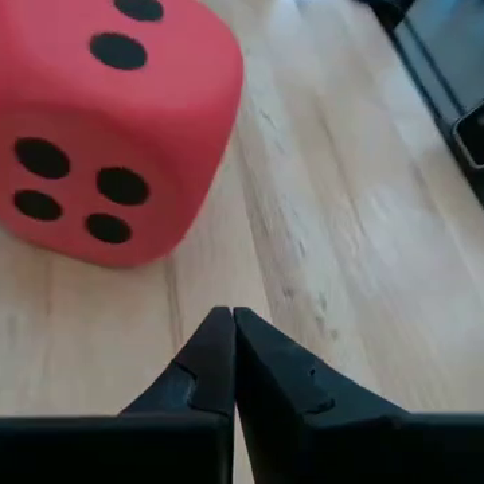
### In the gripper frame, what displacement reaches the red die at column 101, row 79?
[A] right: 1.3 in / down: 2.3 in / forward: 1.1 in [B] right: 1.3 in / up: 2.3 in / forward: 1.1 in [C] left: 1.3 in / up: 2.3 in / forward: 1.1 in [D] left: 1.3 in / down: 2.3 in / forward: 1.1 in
C

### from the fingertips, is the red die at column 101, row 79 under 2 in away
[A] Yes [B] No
B

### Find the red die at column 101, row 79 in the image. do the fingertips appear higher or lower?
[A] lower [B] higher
A

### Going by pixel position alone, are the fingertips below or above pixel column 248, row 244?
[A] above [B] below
B

